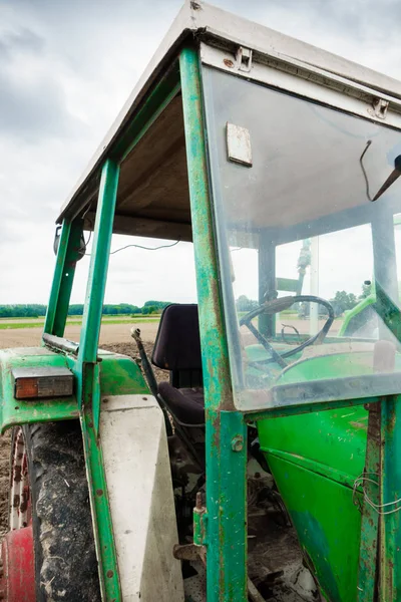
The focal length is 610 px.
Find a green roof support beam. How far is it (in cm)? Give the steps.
Pixel: (216, 369)
Endpoints: (187, 48), (232, 598)
Span in pixels = √((232 - 187)² + (598 - 48)²) = 552 px
Physical span ≈ 152.5 cm
Distance from the camera = focal length × physical span / span in pixels = 610 × 152.5 / 552 = 168.5 cm
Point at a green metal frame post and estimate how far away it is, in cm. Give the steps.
Pixel: (63, 277)
Endpoints: (53, 333), (75, 219)
Span in pixels = √((75 - 53)² + (333 - 219)²) = 116 px
Physical span ≈ 66.7 cm
Distance from the camera = focal length × physical span / span in pixels = 610 × 66.7 / 116 = 350.8 cm
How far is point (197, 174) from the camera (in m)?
1.814
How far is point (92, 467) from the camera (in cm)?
215.1
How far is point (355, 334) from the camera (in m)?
2.113
